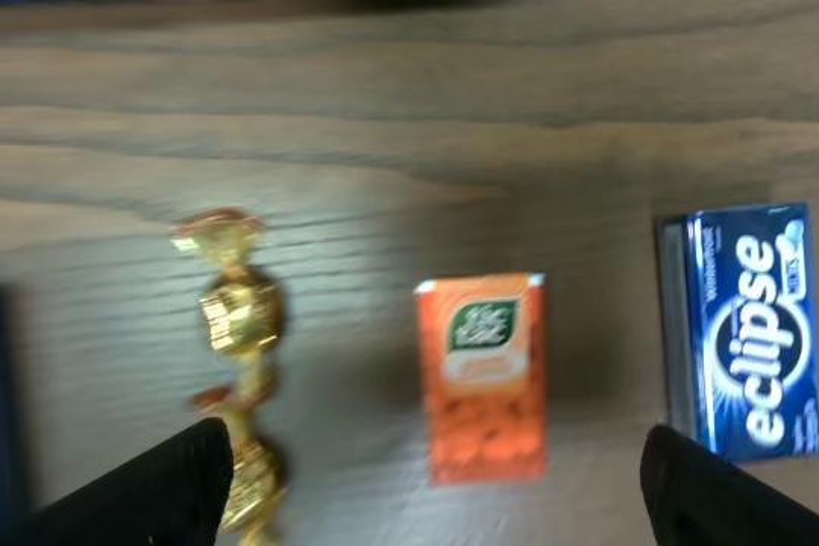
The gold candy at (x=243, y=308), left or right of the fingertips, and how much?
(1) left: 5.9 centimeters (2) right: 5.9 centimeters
(1) left: 5.9 centimeters
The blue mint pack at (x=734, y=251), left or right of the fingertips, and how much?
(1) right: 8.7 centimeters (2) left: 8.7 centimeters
(1) right: 8.7 centimeters
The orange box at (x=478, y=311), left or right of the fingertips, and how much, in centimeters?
right: 1.2 centimeters
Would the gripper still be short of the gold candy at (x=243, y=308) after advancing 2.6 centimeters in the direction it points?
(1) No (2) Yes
(2) Yes
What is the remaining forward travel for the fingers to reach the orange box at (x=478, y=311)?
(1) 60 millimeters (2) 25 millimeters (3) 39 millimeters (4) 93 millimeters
(1) 60 millimeters
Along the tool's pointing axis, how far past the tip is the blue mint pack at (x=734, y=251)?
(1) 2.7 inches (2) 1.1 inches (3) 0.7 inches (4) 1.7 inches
(1) 2.7 inches
